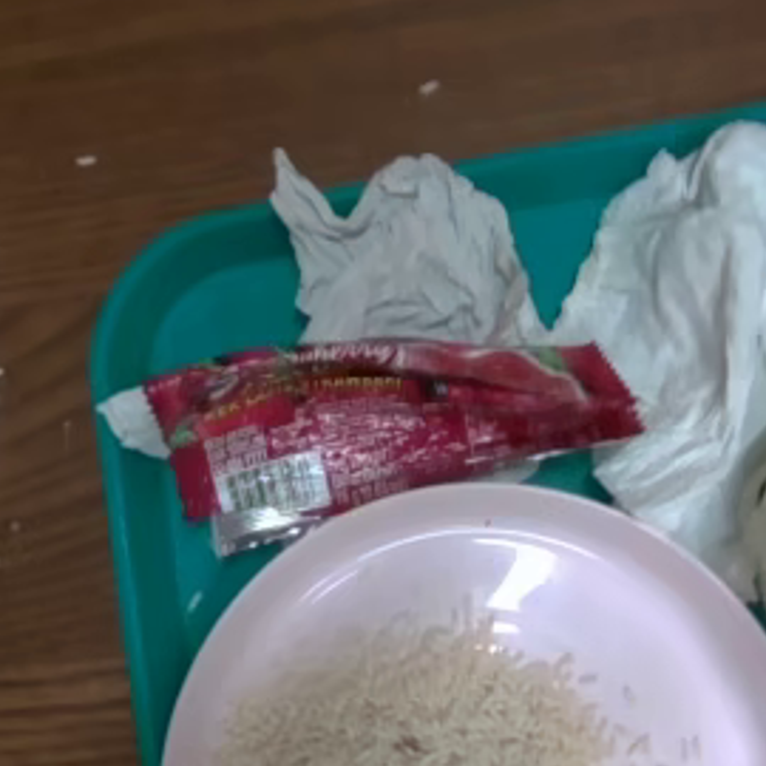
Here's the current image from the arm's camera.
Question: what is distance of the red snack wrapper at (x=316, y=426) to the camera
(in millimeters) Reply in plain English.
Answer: The red snack wrapper at (x=316, y=426) sits 270 mm from the camera.

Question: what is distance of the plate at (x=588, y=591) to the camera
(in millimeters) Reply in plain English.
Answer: The plate at (x=588, y=591) sits 278 mm from the camera.

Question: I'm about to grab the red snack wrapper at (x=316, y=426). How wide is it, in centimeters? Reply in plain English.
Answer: The true width of the red snack wrapper at (x=316, y=426) is 4.5 cm.

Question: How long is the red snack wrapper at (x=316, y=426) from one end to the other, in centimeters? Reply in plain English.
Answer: The longest side of the red snack wrapper at (x=316, y=426) is approximately 12.7 cm.

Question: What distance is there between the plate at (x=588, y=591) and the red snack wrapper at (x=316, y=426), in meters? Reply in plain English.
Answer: The distance of the plate at (x=588, y=591) from the red snack wrapper at (x=316, y=426) is about 0.095 m.

